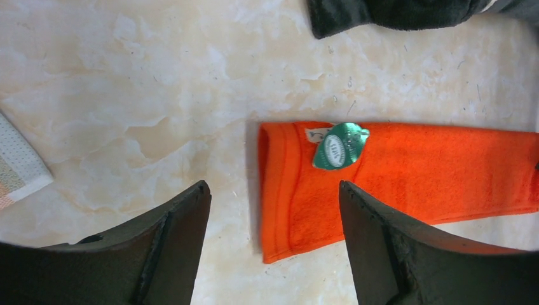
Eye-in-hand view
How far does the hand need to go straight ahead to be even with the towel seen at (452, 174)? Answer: 0.120m.
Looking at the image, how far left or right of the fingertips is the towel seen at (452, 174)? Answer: 0.225m right.
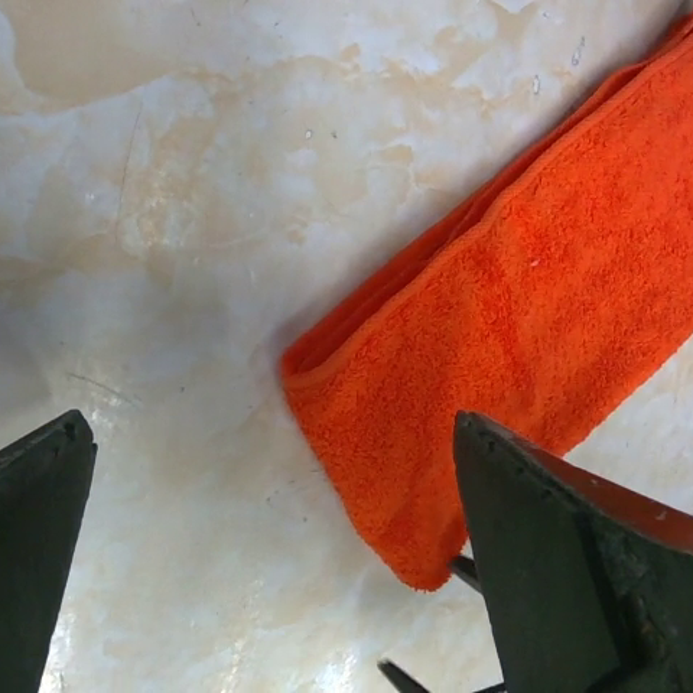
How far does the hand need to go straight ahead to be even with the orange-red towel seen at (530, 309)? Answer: 0.086m.
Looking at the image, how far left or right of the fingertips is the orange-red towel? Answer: 0.101m right.
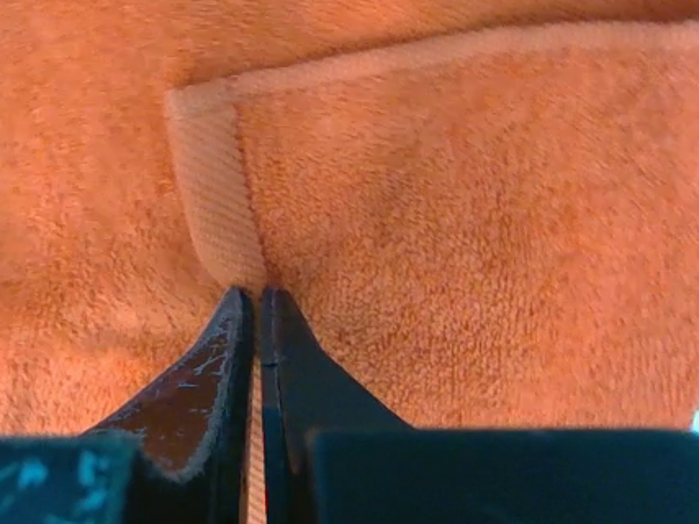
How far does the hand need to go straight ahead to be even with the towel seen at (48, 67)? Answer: 0.025m.
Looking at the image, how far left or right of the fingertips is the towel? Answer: 0.040m left.
